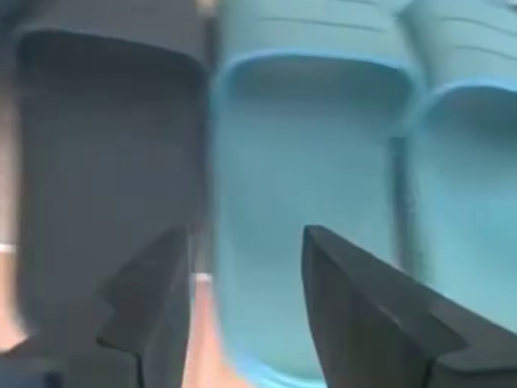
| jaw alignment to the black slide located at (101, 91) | Left: 6 centimetres; up: 1 centimetre. |
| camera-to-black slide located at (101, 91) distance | 25 centimetres. |
